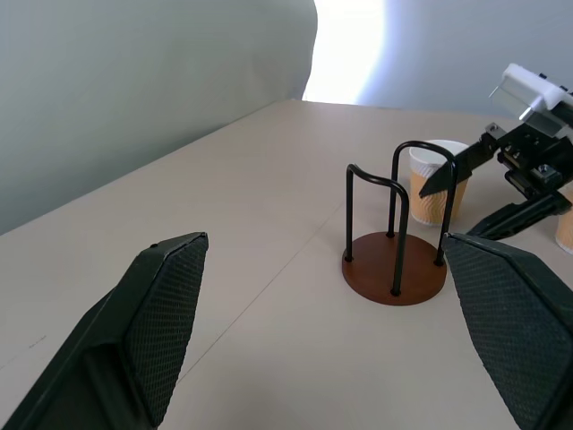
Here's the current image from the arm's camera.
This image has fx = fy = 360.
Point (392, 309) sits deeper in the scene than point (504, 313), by ten inches.
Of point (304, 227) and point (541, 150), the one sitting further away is point (304, 227).
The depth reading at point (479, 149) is thirteen inches.
